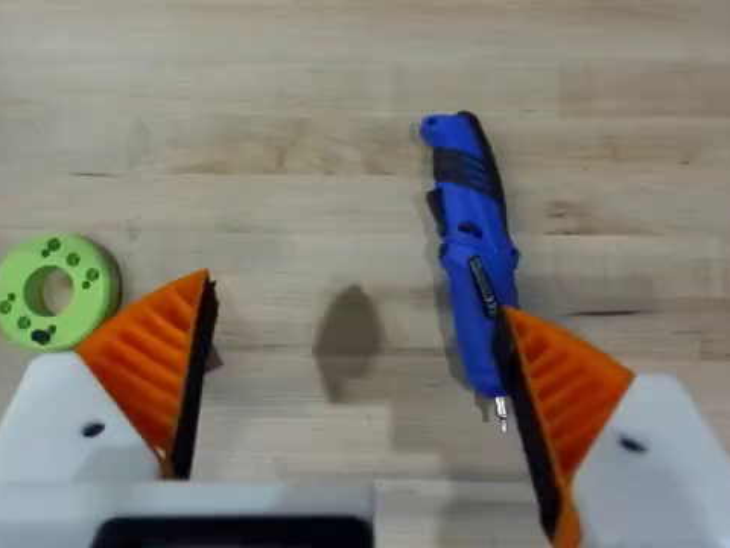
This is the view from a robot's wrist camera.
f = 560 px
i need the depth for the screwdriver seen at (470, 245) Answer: The screwdriver seen at (470, 245) sits about 38.0 centimeters away.
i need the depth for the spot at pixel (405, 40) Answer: The spot at pixel (405, 40) sits about 43.7 centimeters away.
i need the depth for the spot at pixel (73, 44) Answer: The spot at pixel (73, 44) sits about 44.8 centimeters away.
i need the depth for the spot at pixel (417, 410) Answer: The spot at pixel (417, 410) sits about 41.2 centimeters away.
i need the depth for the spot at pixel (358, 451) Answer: The spot at pixel (358, 451) sits about 41.1 centimeters away.
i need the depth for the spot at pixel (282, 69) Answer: The spot at pixel (282, 69) sits about 43.9 centimeters away.
